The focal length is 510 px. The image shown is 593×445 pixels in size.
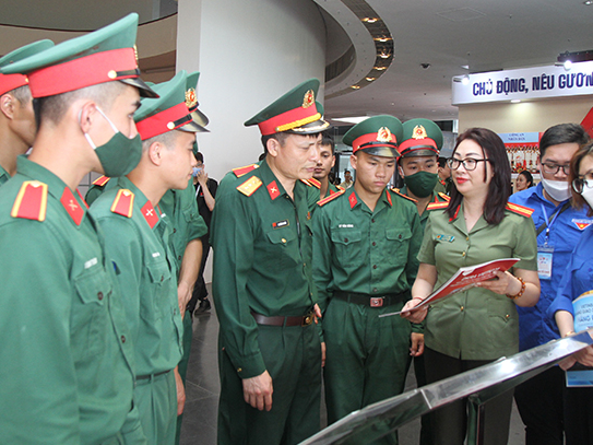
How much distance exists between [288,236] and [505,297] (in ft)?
3.05

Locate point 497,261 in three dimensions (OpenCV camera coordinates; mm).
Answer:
(661, 129, 1685)

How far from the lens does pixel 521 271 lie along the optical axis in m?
2.11

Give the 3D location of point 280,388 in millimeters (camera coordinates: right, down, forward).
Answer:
(-68, 687, 2138)

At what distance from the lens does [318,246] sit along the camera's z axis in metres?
2.61

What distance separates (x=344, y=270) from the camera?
98.5 inches

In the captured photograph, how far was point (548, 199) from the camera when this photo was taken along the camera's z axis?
2.65m

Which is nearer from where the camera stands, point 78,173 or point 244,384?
point 78,173

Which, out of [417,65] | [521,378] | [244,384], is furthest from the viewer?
[417,65]

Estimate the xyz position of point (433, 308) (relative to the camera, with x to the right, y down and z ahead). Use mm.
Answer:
(601, 379, 2261)

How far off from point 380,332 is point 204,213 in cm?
341

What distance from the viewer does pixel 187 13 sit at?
20.6 ft

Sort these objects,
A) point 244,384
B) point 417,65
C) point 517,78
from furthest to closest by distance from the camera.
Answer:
point 417,65, point 517,78, point 244,384

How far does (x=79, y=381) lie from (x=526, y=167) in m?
8.40

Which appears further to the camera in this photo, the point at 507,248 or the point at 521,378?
the point at 507,248

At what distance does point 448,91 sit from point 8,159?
14302mm

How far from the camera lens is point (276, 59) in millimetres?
7635

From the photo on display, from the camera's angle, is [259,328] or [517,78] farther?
[517,78]

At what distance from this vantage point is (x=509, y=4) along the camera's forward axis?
789cm

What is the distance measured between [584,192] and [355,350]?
1180 millimetres

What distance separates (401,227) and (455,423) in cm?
95

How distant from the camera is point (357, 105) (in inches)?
704

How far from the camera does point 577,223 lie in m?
2.41
